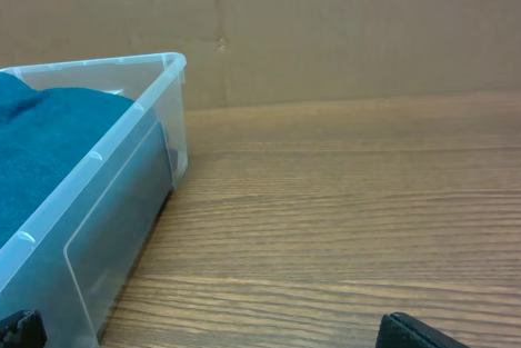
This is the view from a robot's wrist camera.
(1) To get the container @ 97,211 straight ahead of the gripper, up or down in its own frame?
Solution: down
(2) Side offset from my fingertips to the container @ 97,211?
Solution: 8.3 cm to the left
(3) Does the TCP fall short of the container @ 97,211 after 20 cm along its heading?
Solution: no
